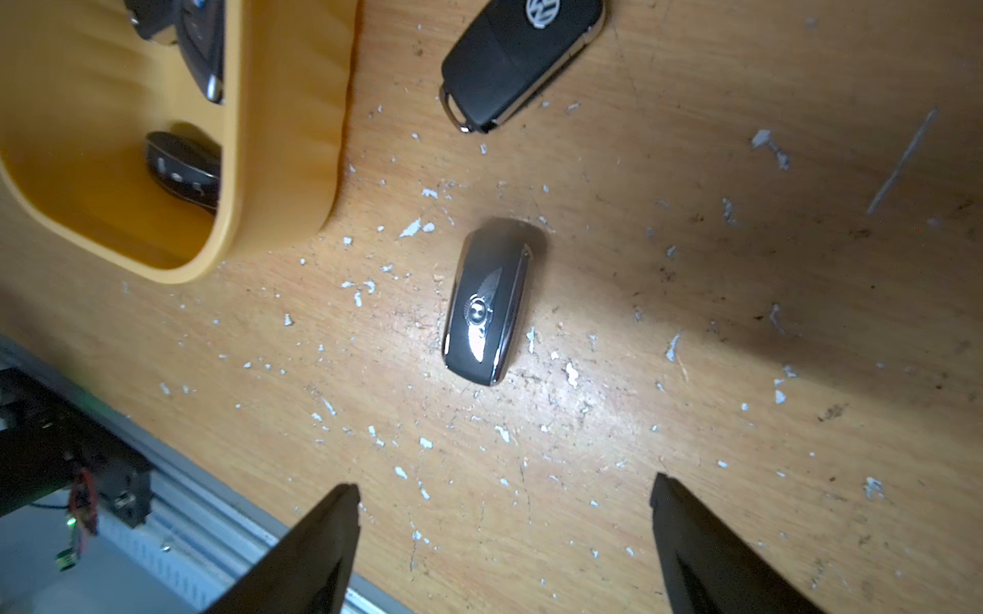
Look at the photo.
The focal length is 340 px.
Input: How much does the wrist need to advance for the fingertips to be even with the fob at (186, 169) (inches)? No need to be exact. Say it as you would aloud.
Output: five inches
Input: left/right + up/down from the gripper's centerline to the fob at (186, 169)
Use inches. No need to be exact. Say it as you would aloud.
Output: left seven inches, up three inches
